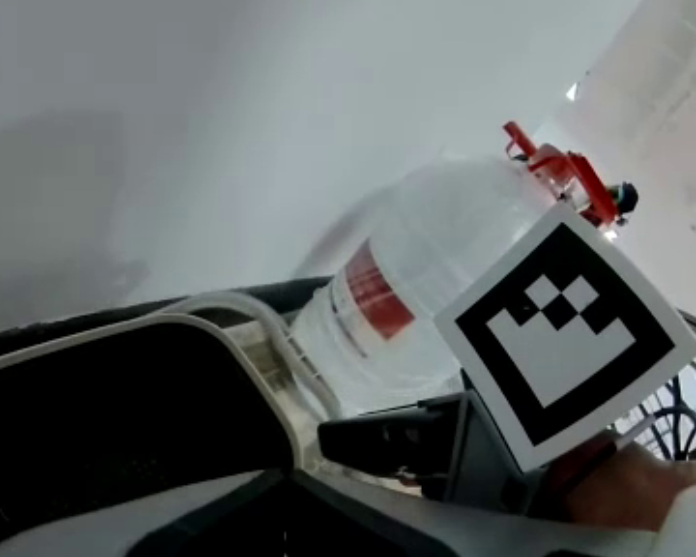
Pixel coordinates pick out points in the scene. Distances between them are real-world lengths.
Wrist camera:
- So how far is point (124, 78) from point (91, 93)?
- Roughly 2.3 cm.
- Of point (91, 93) and point (62, 269), which sits deeper in the scene?
- Point (62, 269).
- Range to point (434, 122)?
- Roughly 43.3 cm.
- Say which is nearer to the lens: point (124, 78) or point (149, 279).
- Point (124, 78).
